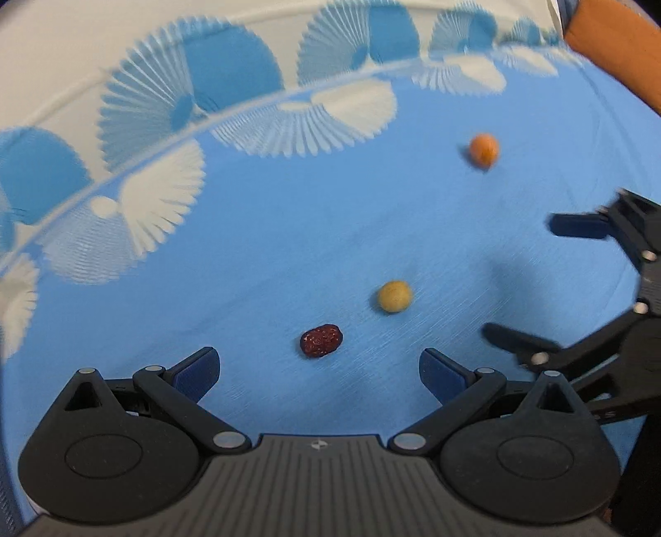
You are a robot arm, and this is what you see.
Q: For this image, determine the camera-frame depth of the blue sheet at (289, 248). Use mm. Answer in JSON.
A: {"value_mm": 277}
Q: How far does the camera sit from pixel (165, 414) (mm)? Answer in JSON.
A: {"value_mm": 68}
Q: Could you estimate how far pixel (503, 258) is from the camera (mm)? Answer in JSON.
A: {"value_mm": 247}
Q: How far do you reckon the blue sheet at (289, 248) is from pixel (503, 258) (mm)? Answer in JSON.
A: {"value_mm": 199}
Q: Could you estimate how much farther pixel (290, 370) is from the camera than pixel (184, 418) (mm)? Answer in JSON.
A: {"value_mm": 156}
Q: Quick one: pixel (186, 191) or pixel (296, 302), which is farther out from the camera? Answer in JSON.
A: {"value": "pixel (186, 191)"}
